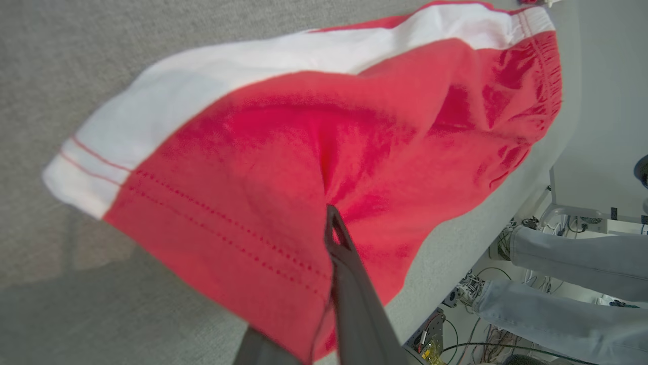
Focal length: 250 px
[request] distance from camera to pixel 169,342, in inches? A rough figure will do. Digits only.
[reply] 5
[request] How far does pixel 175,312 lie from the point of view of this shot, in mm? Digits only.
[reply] 126
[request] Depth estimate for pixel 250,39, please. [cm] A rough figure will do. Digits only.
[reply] 14
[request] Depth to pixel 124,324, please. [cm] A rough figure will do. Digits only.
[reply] 12
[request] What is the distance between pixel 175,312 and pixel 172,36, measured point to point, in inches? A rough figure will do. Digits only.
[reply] 5
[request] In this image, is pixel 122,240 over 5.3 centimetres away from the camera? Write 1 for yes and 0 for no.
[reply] 1
